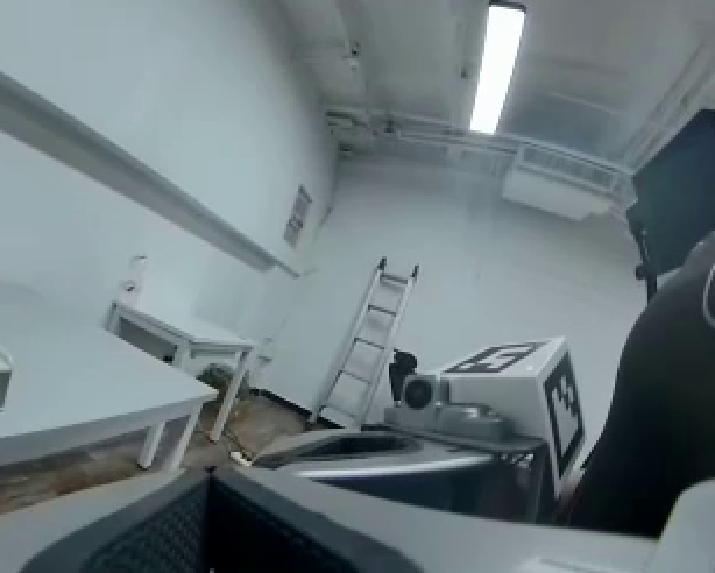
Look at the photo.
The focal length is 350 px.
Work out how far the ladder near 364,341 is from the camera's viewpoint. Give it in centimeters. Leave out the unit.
350
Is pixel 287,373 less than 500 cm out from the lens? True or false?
True
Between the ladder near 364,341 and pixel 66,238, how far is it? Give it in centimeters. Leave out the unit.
278
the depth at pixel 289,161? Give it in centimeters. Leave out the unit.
280
